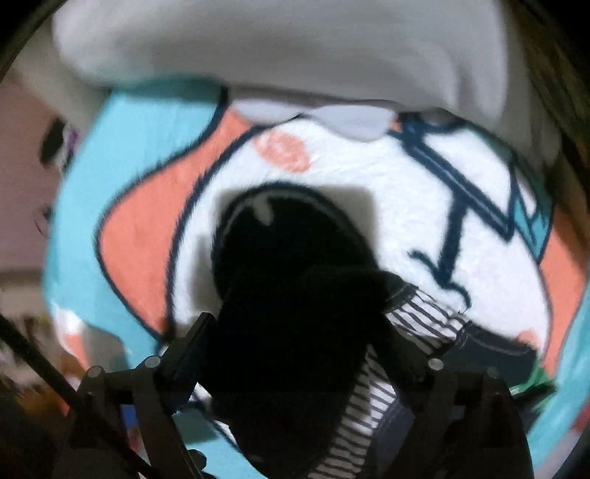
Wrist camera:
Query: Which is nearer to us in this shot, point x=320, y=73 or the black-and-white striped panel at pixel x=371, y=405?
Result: point x=320, y=73
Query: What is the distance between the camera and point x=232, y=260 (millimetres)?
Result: 121
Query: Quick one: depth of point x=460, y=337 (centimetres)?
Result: 10.0
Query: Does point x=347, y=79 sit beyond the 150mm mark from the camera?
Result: no
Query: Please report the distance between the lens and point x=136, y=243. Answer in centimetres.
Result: 12.8
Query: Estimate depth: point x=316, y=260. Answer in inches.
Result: 4.6
